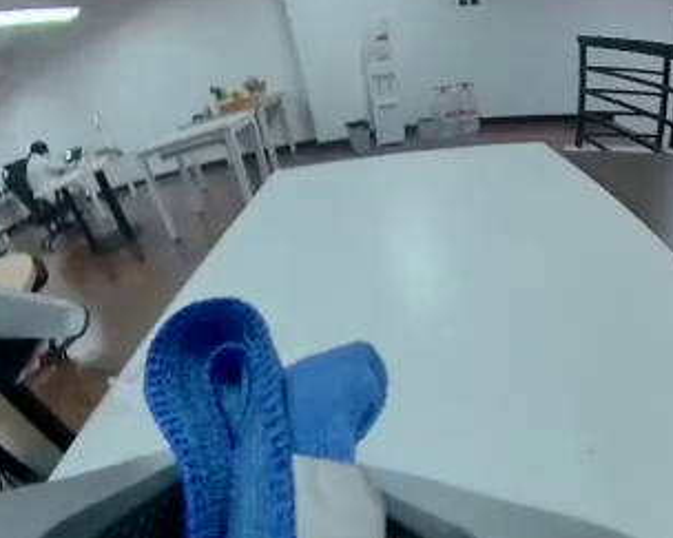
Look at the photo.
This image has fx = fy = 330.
Going by depth from the camera, is pixel (213, 63) the nearer one relative to pixel (98, 173)? (Y/N)
Answer: N
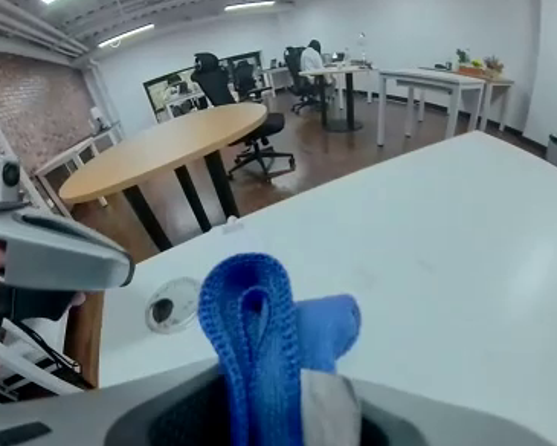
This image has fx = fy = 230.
Going by depth from the camera, is pixel (215, 121) the nearer one relative to pixel (170, 64)? (Y/N)
Answer: Y
